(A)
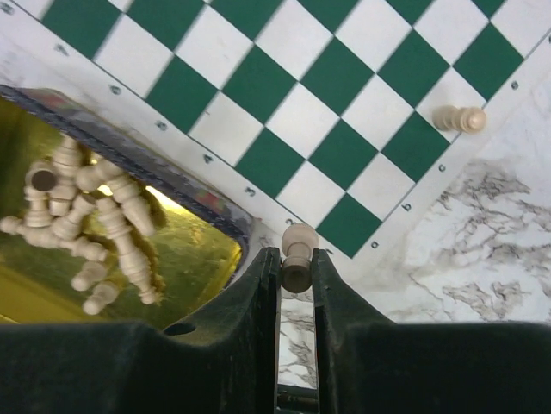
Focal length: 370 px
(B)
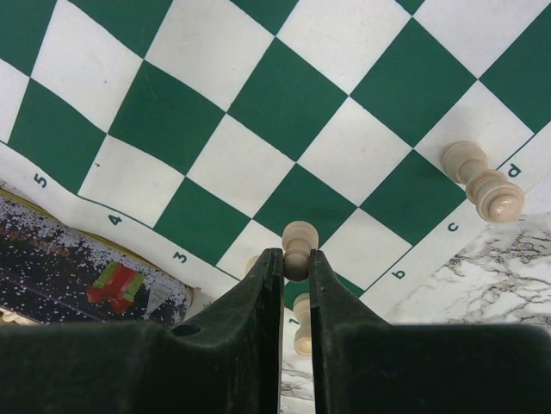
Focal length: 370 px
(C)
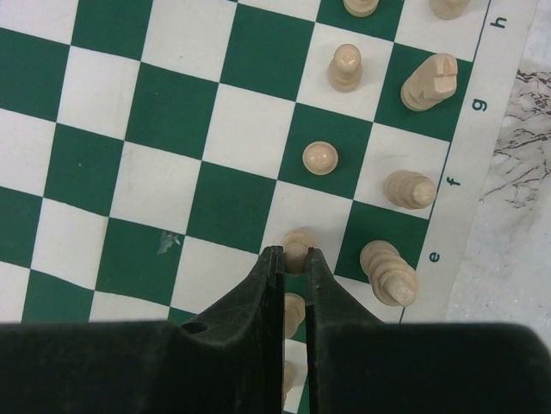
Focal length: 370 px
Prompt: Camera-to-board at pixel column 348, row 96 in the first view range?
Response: Approx. 25.0 centimetres

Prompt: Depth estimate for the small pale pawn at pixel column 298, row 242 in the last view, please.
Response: Approx. 15.6 centimetres

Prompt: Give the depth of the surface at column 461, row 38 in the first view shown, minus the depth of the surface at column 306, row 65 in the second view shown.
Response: 8.9 centimetres

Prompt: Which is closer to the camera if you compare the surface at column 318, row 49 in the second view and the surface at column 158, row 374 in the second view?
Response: The surface at column 158, row 374 in the second view

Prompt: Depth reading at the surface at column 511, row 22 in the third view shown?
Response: Approx. 15.8 centimetres

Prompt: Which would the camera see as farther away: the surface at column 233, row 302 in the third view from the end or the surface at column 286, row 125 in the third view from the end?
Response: The surface at column 286, row 125 in the third view from the end

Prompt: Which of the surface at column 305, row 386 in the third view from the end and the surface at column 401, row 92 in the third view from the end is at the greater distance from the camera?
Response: The surface at column 305, row 386 in the third view from the end

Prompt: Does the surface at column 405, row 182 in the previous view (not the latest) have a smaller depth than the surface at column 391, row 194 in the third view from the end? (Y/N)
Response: Y

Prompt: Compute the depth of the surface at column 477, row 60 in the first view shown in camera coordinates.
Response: Approx. 24.1 centimetres

